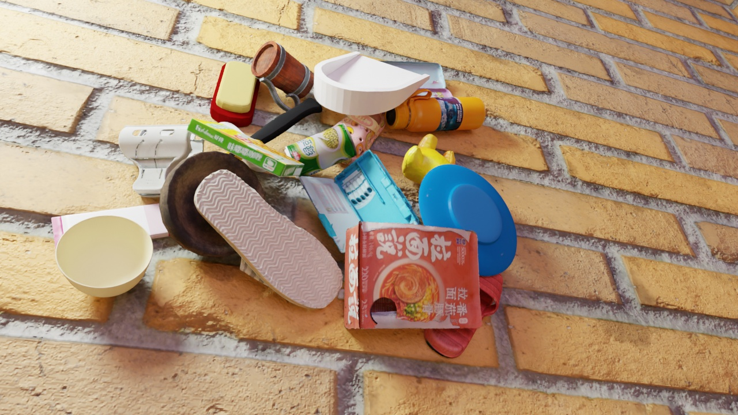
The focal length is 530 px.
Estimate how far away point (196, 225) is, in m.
0.786
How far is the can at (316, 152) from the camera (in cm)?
98.2
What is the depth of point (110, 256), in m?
0.700
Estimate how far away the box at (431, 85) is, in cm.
126.4
